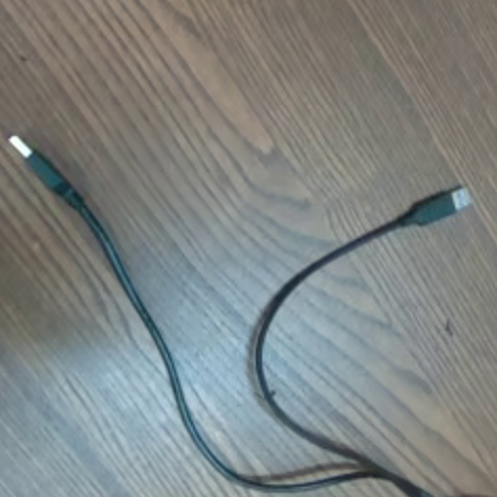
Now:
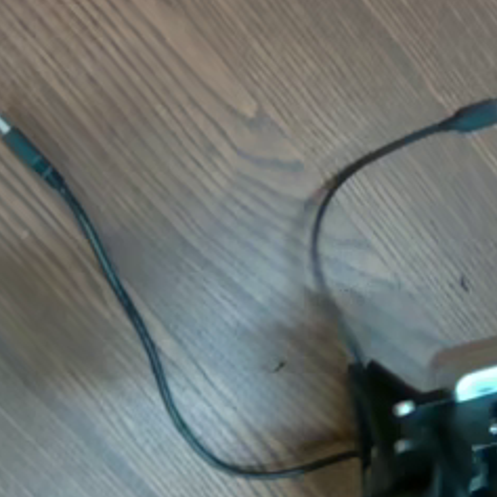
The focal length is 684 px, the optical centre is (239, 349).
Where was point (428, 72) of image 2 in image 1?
[435, 126]
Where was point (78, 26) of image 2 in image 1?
[107, 48]
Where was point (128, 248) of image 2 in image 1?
[137, 269]
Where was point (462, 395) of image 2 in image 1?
moved
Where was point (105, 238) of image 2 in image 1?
[115, 257]
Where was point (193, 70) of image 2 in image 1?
[215, 102]
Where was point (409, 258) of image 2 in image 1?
[401, 301]
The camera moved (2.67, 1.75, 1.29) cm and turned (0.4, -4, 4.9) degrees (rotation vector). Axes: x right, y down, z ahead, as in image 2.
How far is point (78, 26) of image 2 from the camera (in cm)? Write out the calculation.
Same point in image 1: (107, 48)
Lens distortion: small
Corrected for the turn = (107, 48) rotated by (-0.4, 4, -4.9) degrees = (132, 67)
Shift in x = 132 - 78 = 54 px
Pixels from centre = 132 - 239 = -107 px
Depth = (focal length · move right - pixels from centre · move ahead) / shift = (684 · 2.67 - (-107) · 1.29) / 54 = (1826.28 - (-138.03)) / 54 = 1964.31 / 54 = 36.4 cm
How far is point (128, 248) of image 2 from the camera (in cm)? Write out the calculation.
Same point in image 1: (137, 269)
Lens distortion: small
Corrected for the turn = (137, 269) rotated by (-0.4, 4, -4.9) degrees = (179, 281)
Shift in x = 179 - 128 = 51 px
Pixels from centre = 179 - 239 = -60 px
Depth = (focal length · move right - pixels from centre · move ahead) / shift = (684 · 2.67 - (-60) · 1.29) / 51 = (1826.28 - (-77.4)) / 51 = 1903.68 / 51 = 37.3 cm
